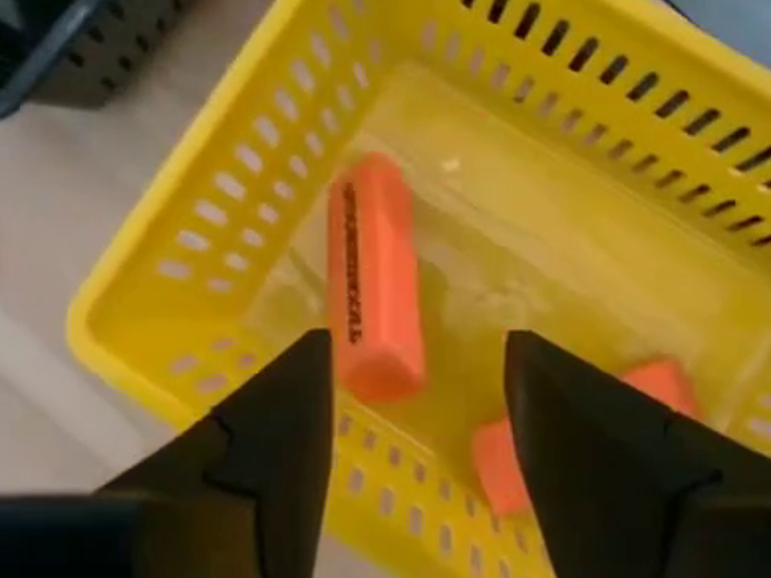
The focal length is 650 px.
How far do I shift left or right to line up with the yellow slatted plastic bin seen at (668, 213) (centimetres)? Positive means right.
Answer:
+6.9
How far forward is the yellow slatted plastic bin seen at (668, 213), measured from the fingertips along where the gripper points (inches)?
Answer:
2.6
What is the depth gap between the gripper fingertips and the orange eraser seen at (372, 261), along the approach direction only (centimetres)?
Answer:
4.4
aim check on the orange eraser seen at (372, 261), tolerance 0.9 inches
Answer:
yes
